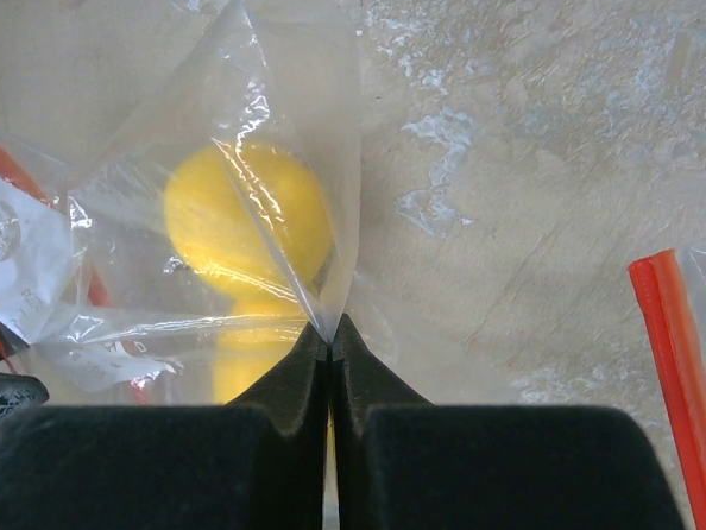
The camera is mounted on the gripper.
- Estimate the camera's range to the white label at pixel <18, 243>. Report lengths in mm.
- 190 mm
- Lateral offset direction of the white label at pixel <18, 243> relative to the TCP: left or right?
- Left
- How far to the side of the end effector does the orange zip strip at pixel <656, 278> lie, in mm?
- 88 mm right
